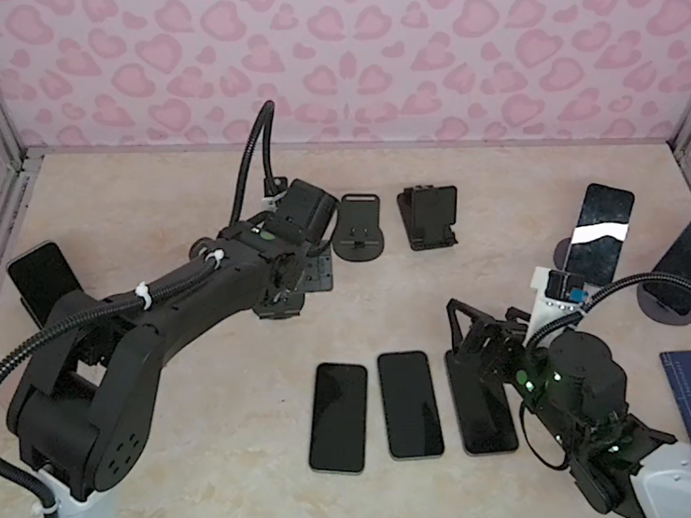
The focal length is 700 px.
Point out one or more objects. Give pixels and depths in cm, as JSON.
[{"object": "black phone on folding stand", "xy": [481, 399], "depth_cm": 102.2}, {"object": "black phone", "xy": [411, 399], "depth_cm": 92.9}, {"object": "black phone", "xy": [600, 226], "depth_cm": 102.7}, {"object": "round stand", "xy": [656, 309], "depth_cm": 102.6}]
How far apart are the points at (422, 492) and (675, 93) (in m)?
0.803
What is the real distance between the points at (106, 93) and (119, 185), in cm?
15.5
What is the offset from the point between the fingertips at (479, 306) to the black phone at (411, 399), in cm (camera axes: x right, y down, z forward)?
-7.5, 13.4, 6.6
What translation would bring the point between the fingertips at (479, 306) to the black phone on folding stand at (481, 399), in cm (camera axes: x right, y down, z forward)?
4.1, 15.9, 16.0
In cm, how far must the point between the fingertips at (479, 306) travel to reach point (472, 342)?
10.5
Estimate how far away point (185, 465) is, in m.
0.883
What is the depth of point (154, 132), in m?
1.239
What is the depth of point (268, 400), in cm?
93.4
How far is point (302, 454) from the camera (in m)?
0.887
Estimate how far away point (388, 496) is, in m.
0.860
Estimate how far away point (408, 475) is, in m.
0.870
